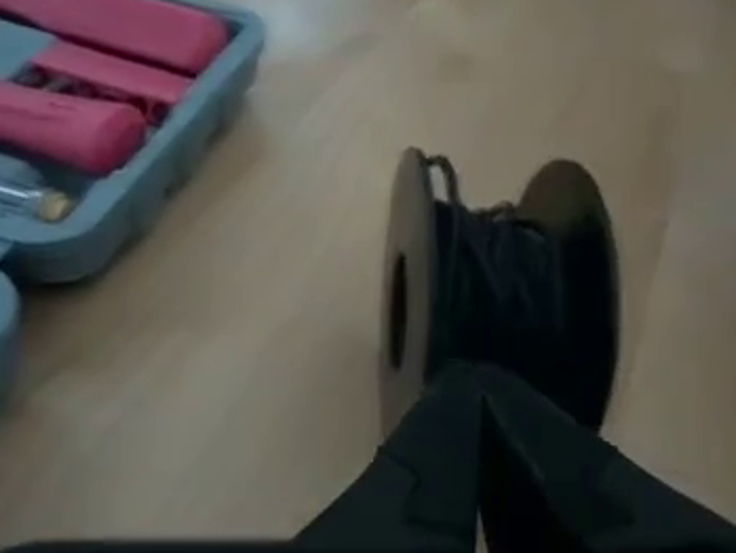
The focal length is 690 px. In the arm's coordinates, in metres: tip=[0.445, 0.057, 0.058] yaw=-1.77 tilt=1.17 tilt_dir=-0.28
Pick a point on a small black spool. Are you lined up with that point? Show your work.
Small black spool: at (494, 292)
Where the gripper would land if lowered straight down: (415, 542)
Offset right in the picture ≈ 0.003 m
Offset up in the picture ≈ 0.018 m
Picture right, in the arm's axes = (cos(yaw), sin(yaw)) = (cos(-1.77), sin(-1.77)) = (-0.198, -0.980)
Picture up, in the arm's axes = (-sin(yaw), cos(yaw)) = (0.980, -0.198)
Move = offset right · picture right + offset up · picture up = 0.003 · (-0.198, -0.980) + 0.018 · (0.980, -0.198) = (0.017, -0.007) m
Target = tip + move = (0.445, 0.057) + (0.017, -0.007) = (0.462, 0.050) m
Distance to move = √(0.017² + (-0.007)²) = 0.018 m
Lined up (within 0.02 m)? 0.018 < 0.02, so yes
